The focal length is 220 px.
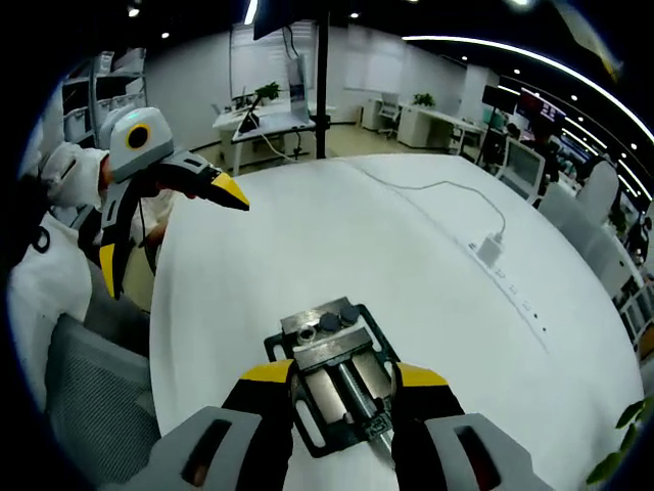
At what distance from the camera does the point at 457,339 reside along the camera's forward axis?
251mm

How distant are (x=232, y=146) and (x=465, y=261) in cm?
260.6

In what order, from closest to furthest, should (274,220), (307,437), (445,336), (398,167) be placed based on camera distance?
(307,437) < (445,336) < (274,220) < (398,167)

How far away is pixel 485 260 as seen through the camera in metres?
0.347

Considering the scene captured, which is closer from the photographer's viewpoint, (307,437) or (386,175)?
(307,437)

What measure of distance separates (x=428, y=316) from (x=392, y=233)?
0.176 metres

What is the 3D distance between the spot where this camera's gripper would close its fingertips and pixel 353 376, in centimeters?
8.2

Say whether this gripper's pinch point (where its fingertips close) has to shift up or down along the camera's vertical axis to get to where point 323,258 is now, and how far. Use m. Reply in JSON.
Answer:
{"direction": "up", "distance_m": 0.066}

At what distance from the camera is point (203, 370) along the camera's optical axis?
0.201 meters

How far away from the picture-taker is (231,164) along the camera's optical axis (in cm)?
221.9

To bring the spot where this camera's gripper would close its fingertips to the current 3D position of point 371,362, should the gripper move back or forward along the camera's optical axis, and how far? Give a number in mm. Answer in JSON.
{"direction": "forward", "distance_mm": 80}

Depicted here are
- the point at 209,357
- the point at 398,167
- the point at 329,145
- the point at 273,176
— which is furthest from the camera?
the point at 329,145

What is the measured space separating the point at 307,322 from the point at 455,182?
66.3 cm

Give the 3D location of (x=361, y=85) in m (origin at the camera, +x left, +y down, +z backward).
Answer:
(-0.505, -3.800, -3.560)

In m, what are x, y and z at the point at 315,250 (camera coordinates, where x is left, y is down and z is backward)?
(0.037, -0.017, -0.355)

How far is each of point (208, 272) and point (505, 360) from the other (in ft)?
1.566

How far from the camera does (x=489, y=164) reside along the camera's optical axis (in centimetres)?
308.7

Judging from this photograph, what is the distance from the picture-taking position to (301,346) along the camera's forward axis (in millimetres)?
197

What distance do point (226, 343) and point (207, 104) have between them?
4525 mm

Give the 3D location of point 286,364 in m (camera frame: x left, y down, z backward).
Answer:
(0.025, 0.052, -0.097)

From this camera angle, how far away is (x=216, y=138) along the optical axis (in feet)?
10.710

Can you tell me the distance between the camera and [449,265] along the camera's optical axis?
1.141 ft

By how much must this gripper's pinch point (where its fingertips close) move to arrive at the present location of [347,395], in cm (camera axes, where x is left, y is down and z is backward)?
(-0.6, 6.7, -5.4)

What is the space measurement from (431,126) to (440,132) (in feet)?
0.956

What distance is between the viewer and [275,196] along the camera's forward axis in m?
0.468

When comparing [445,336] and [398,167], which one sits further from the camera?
[398,167]

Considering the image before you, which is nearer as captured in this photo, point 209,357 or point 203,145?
point 209,357
